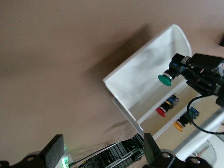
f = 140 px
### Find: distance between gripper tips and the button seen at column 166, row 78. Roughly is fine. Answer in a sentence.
The Euclidean distance from the gripper fingertips to the button seen at column 166, row 78 is 294 millimetres.

